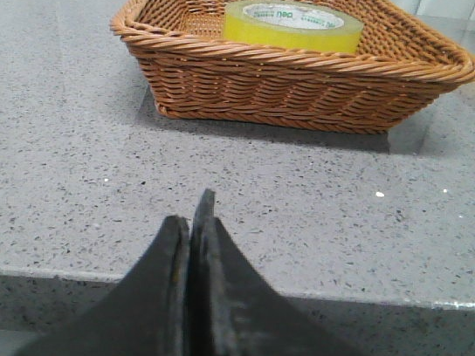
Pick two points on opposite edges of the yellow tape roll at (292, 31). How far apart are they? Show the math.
Physical size ≈ 10.3 cm
Edges: (225, 16), (360, 33)
Apparent size = sqrt((360 - 225)^2 + (33 - 16)^2) = 136 px
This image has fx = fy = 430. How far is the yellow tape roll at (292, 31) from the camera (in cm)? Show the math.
Distance from the camera = focal length * physical size / apparent size = 430 * 10.3 / 136 = 32.6 cm
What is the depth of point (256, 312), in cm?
6.5
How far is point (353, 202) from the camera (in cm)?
24.8
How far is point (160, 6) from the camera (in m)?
0.41
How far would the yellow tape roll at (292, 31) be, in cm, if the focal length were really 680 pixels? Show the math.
Distance from the camera = focal length * physical size / apparent size = 680 * 10.3 / 136 = 51.5 cm
